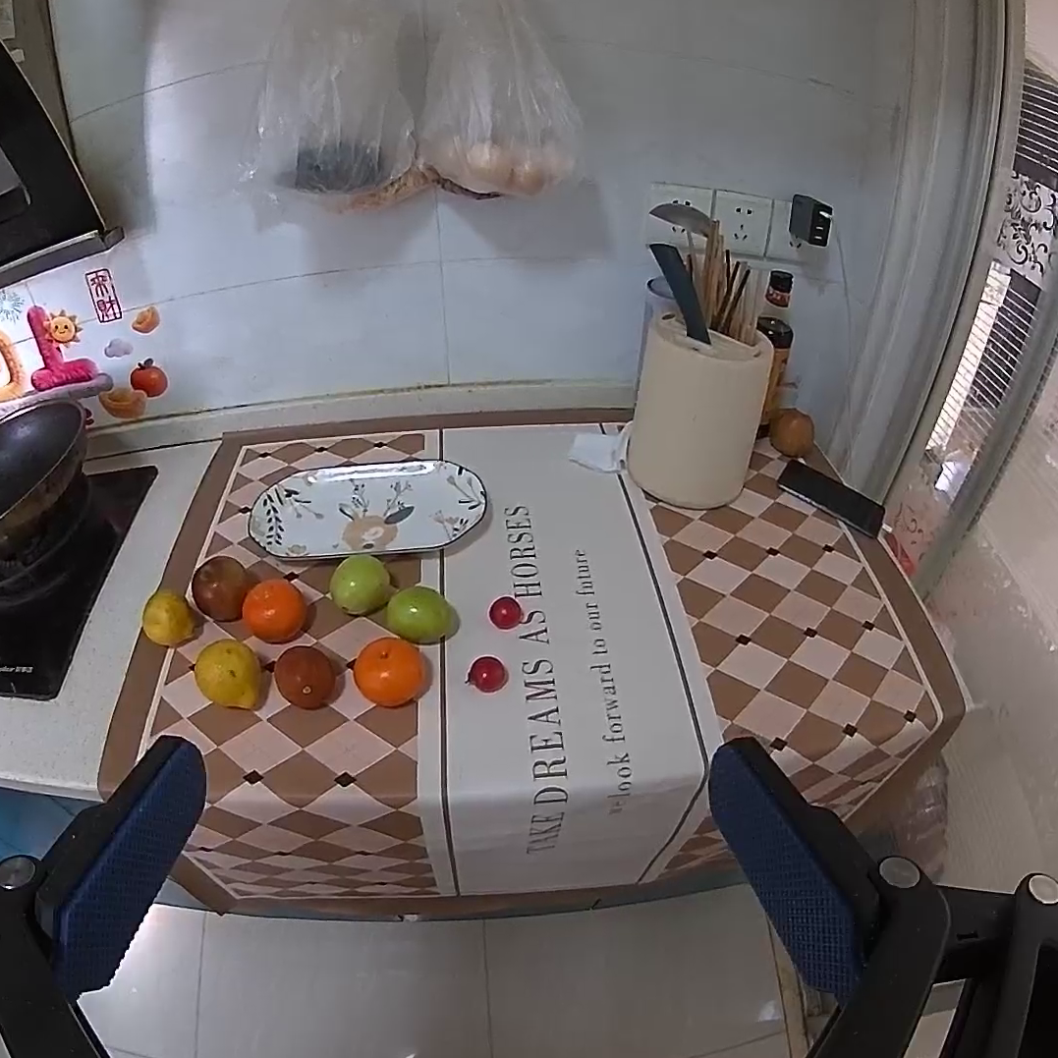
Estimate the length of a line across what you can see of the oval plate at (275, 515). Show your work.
True size ≈ 27.9 cm
Opposite edges: (249, 518), (486, 501)
Size in pixels = √((486 - 249)² + (518 - 501)²) = 238 px
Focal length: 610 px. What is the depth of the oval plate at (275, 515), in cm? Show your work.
Depth = focal length × true size / size in pixels = 610 × 27.9 / 238 = 71.5 cm
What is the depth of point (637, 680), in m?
0.535
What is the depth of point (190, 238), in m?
0.640
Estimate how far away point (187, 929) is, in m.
1.032
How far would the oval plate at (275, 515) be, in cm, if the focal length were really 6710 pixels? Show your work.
Depth = focal length × true size / size in pixels = 6710 × 27.9 / 238 = 786.6 cm
